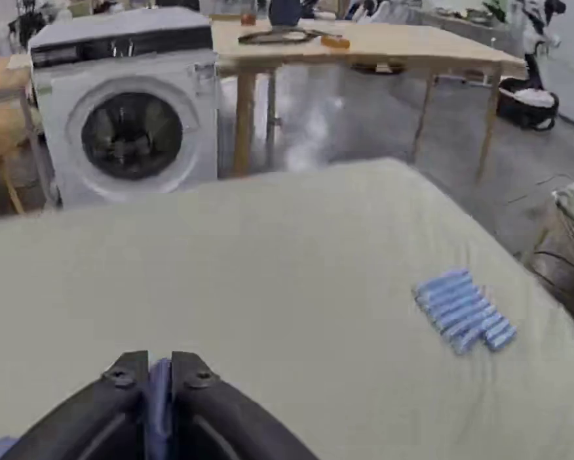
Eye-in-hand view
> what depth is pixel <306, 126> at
2.68m
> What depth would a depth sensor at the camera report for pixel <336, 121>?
2.83m
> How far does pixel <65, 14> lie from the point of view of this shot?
1.90m
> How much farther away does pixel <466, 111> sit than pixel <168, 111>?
2.24m
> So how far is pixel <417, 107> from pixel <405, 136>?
0.76m
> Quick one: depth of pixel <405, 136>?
2.72m
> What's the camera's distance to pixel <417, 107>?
3.28m
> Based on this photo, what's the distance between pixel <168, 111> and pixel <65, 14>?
1.66m
